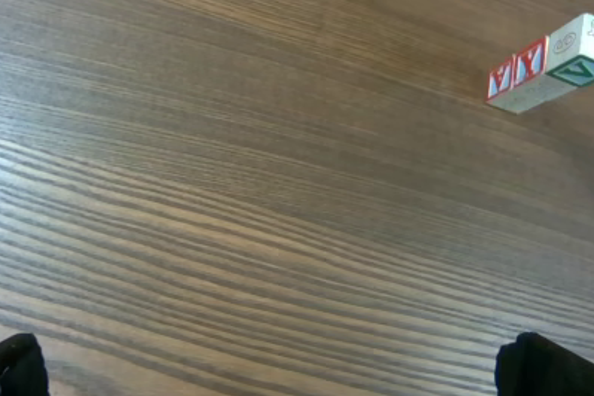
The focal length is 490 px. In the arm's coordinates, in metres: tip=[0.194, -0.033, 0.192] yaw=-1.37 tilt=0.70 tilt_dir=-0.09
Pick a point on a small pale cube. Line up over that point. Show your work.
Small pale cube: at (587, 39)
Spot straight below the gripper: (195, 312)
Gap right in the picture ≈ 0.220 m
Gap up in the picture ≈ 0.165 m
Picture right, in the arm's axes = (cos(yaw), sin(yaw)) = (cos(-1.37), sin(-1.37)) = (0.199, -0.980)
Picture up, in the arm's axes = (-sin(yaw), cos(yaw)) = (0.980, 0.199)
Move = gap right × picture right + gap up × picture up = 0.220 × (0.199, -0.980) + 0.165 × (0.980, 0.199) = (0.205, -0.183) m
Goal = tip + move = (0.194, -0.033) + (0.205, -0.183) = (0.399, -0.216) m
Distance to move = √(0.205² + (-0.183)²) = 0.275 m
Lined up already (within 0.02 m)? 0.275 ≥ 0.02, so no
